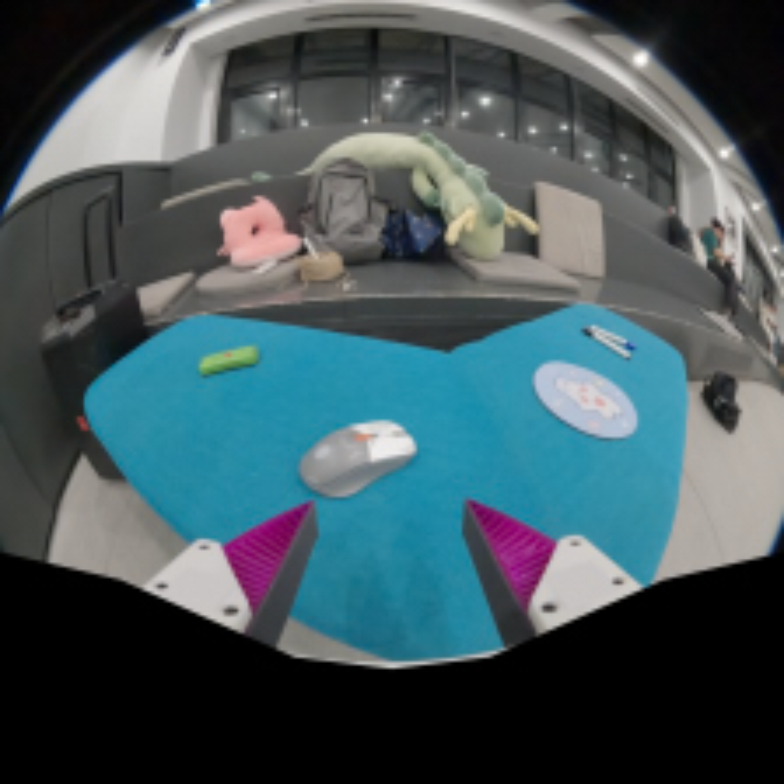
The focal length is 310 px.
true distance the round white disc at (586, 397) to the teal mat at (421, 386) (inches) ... 11
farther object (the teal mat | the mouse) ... teal mat
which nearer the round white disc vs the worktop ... worktop
